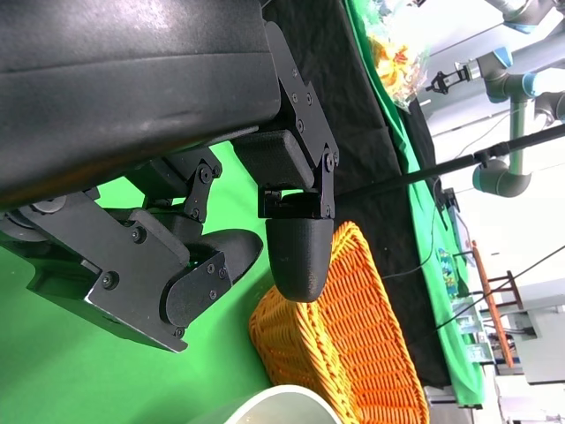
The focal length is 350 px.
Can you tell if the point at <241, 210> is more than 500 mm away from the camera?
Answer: No
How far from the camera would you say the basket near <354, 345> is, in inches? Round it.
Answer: 17 in
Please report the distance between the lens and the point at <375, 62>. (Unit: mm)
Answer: 786 mm
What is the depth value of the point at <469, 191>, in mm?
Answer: 1819 mm
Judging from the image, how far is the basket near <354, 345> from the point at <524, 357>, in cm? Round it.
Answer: 116 cm
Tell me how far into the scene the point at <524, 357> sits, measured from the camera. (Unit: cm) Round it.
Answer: 123 cm
